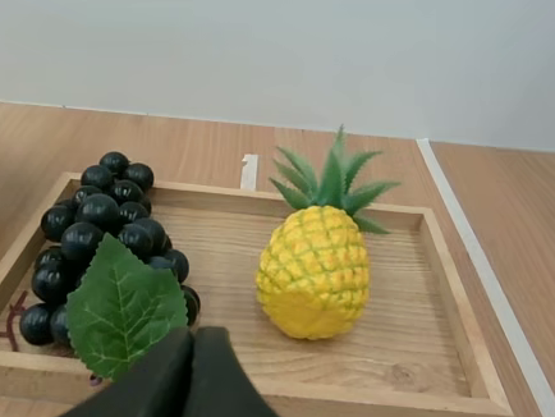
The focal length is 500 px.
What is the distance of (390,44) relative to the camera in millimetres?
443

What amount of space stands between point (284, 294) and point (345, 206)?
0.263 ft

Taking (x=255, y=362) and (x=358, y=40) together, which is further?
(x=358, y=40)

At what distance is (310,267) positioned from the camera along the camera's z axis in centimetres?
23.2

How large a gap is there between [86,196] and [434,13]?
1.069 feet

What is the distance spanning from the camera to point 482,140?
19.59 inches

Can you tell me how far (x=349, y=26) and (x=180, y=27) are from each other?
14.8 centimetres

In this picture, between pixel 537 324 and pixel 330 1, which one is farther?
pixel 330 1

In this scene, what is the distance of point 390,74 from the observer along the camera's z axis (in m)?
0.459

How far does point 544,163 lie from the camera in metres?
0.483

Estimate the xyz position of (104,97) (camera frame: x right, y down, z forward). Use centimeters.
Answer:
(-16.8, -10.7, 47.3)

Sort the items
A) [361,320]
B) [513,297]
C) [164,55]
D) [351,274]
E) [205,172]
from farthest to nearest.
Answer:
[164,55]
[205,172]
[513,297]
[361,320]
[351,274]

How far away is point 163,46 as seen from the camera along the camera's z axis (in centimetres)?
44.4

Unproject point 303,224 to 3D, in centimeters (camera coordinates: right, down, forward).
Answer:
(1.3, 0.8, 25.4)

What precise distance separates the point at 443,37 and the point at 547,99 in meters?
0.122

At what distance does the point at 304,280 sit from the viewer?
230 millimetres

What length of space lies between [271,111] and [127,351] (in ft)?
1.029

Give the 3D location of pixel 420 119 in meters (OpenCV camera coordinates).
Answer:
(0.137, -0.086, 0.485)

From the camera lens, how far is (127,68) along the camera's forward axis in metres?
0.456

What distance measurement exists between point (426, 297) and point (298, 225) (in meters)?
0.104

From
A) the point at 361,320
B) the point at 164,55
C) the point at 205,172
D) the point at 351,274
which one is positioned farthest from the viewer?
the point at 164,55

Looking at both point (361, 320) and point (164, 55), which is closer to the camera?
point (361, 320)

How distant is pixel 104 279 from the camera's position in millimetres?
216
